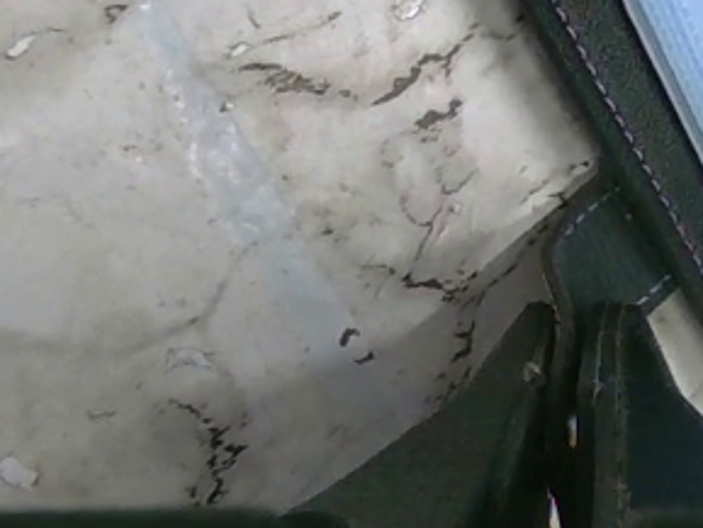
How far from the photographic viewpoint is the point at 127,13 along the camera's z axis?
12.1 centimetres

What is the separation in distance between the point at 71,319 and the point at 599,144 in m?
0.073

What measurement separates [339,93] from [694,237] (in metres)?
0.056

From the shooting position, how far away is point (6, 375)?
12.7cm

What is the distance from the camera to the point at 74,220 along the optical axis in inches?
4.93

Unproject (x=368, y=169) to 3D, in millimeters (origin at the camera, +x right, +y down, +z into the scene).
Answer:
(3, -12, 137)

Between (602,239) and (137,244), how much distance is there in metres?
0.064

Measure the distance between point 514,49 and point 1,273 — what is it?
6.7 cm

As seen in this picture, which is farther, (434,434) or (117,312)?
(117,312)

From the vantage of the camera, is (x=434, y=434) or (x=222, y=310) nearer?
(x=434, y=434)

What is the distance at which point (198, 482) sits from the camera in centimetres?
14.0

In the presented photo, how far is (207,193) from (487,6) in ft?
0.140

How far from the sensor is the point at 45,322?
127 mm

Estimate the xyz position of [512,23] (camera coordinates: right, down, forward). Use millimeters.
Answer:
(21, -32, 140)

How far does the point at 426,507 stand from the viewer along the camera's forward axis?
8.0 centimetres

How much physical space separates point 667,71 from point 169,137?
0.064m

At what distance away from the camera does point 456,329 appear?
149 mm

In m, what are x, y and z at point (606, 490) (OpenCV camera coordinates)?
(0.020, 0.018, 0.083)

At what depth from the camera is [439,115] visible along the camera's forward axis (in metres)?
0.139

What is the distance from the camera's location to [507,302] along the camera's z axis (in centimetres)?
15.2
